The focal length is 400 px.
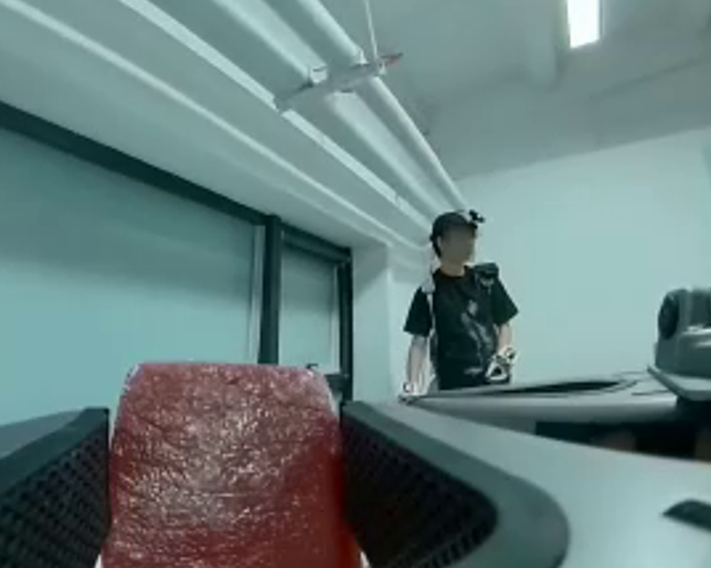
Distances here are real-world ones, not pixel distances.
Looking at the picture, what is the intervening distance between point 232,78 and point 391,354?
191.8cm

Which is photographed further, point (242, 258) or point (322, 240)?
point (322, 240)

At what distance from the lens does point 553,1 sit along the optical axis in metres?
2.37

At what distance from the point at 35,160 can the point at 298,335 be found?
1633 mm

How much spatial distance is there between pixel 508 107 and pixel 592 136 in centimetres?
74.0

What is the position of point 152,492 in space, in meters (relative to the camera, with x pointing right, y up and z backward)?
(-0.044, -0.051, -0.082)

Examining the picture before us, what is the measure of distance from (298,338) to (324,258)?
0.55 m

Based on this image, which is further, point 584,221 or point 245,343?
point 584,221

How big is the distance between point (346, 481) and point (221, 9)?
115.2 cm

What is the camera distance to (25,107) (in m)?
0.85

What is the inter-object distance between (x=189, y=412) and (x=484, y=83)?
3845mm

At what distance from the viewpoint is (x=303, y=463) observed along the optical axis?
0.10 meters

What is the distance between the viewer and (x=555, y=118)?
3.21 m

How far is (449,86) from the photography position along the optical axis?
3302mm

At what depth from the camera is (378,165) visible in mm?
1974

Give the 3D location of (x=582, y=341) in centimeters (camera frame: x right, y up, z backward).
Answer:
(167.1, -43.7, -298.4)

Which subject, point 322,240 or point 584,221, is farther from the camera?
point 584,221

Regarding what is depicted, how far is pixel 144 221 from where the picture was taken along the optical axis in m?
1.36

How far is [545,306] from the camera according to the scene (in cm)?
311.5

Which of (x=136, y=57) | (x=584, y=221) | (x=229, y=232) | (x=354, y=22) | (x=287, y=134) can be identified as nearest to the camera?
(x=136, y=57)

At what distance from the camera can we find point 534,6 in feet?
7.96

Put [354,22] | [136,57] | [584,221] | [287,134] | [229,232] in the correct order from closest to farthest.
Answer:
[136,57] < [287,134] < [229,232] < [354,22] < [584,221]

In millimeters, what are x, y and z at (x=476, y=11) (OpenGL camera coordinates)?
(938, 1808, -2469)
